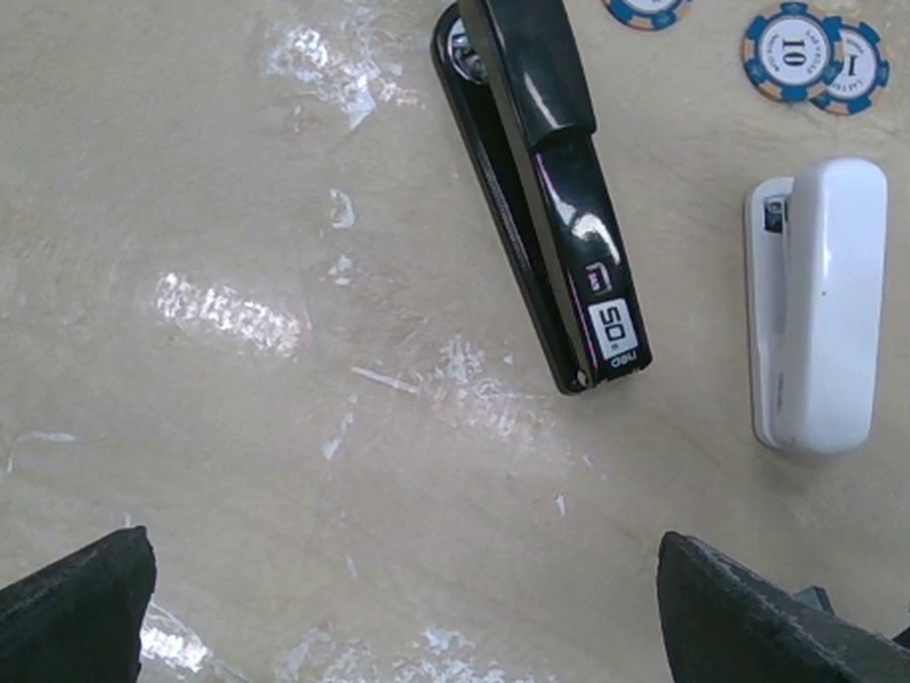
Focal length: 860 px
Input: Side offset from my fingertips to the black stapler seen at (504, 52)?
Output: Right: 2.5 cm.
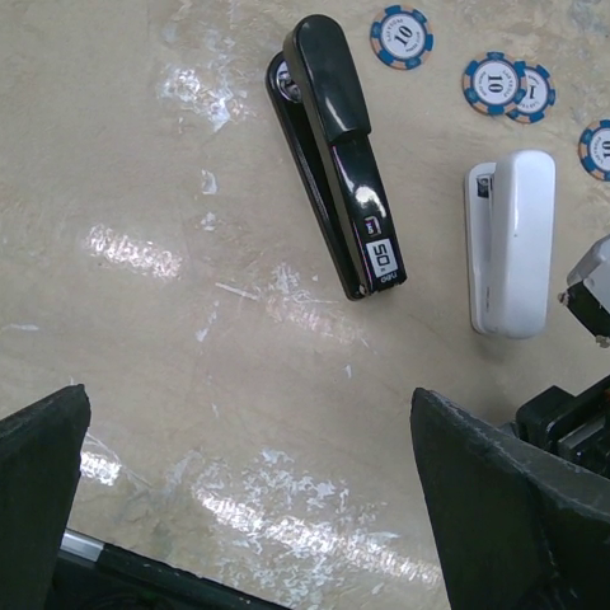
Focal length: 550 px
Input: Side offset from my fingertips to the black stapler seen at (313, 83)?
Output: Right: 2.5 cm.
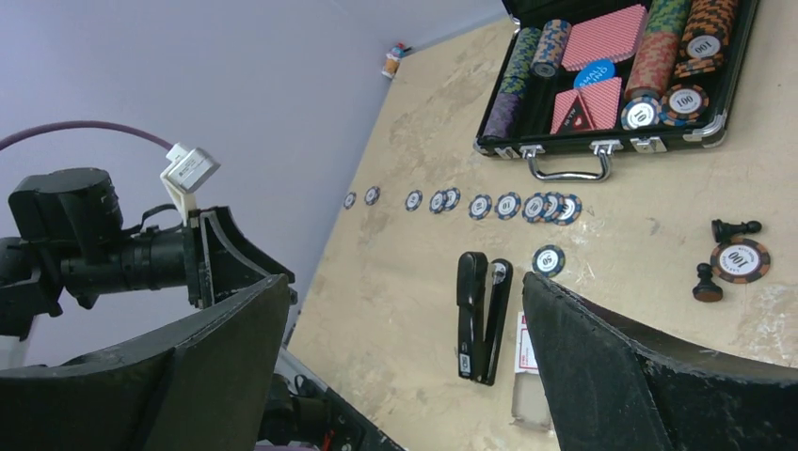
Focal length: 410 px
Input: Side offset from my fingertips to the slim black hinged stapler?
Output: Right: 8.3 cm.
